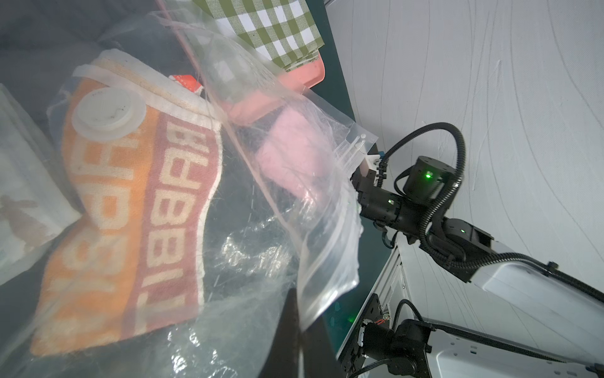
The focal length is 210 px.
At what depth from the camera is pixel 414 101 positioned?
552 mm

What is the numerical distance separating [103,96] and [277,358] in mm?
233

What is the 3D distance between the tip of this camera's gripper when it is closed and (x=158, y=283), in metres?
0.173

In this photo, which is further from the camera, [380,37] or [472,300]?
[472,300]

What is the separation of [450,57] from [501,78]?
4.27 inches

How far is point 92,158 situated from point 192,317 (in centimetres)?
16.8

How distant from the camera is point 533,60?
1.351 feet

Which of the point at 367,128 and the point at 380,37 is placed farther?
the point at 367,128

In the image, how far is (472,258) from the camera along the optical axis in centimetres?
29.4

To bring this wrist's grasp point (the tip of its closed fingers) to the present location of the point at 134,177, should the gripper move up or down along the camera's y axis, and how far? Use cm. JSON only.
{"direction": "up", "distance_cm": 5.6}

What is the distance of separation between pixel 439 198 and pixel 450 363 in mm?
283

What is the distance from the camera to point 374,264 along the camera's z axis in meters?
0.581

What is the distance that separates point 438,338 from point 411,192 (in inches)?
11.41

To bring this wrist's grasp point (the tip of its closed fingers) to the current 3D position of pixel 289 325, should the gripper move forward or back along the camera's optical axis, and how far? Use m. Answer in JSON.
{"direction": "back", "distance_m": 0.023}

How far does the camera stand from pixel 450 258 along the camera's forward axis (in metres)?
0.306

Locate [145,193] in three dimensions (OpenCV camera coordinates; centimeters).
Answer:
(-14.0, 0.8, 19.1)

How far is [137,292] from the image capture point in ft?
0.620

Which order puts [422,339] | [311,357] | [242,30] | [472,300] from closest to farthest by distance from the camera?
[311,357] → [242,30] → [422,339] → [472,300]

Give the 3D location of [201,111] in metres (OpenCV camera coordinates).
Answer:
(-0.114, -0.079, 0.245)

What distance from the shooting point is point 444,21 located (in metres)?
0.469

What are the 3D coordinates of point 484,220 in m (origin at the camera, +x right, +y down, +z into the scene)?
(0.475, 0.085, 0.540)

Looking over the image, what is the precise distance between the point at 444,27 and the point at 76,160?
2.183 ft

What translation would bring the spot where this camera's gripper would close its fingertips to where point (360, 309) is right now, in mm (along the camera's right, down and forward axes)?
(144, 229, 408)

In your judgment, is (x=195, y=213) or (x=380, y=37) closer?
(x=195, y=213)

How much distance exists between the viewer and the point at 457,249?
30.1cm

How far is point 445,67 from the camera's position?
1.620 ft

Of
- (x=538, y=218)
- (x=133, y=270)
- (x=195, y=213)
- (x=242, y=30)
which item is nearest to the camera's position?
(x=133, y=270)
